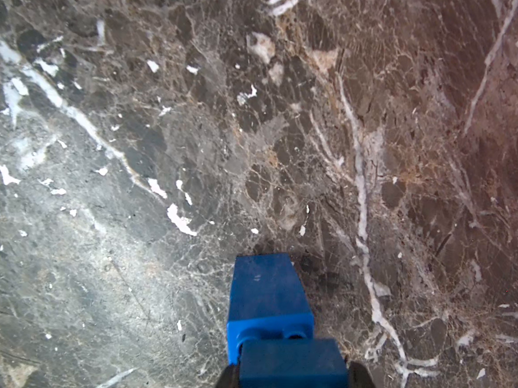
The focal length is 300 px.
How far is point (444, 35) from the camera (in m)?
0.179
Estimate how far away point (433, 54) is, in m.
0.180
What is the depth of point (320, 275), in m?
0.191
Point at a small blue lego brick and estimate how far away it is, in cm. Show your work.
Location: (271, 311)
Edges: (229, 310), (308, 304)
Span in pixels = sqrt((308 - 229)**2 + (310 - 304)**2) = 79 px
Physical span ~ 3.1 cm
Distance from the camera = focal length * physical span / span in pixels = 300 * 3.1 / 79 = 11.8 cm
